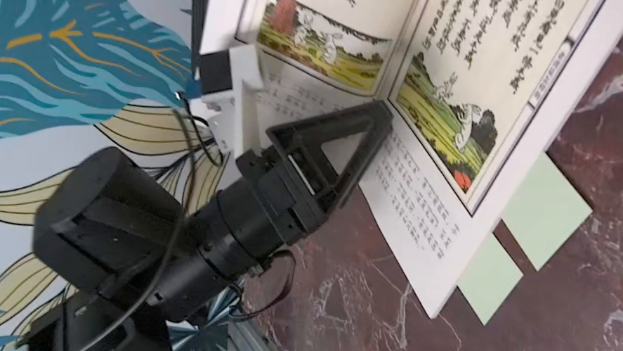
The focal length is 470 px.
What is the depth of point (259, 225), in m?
0.325
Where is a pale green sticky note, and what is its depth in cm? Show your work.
Pixel: (548, 212)
Edges: (516, 238), (568, 181)
Apparent size = √((568 - 516)² + (238 - 181)²) = 77 px
Real size ≈ 4.8 cm
Distance = focal length · real size / apparent size = 470 · 4.8 / 77 = 29.3 cm
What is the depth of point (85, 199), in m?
0.276
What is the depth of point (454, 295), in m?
0.343
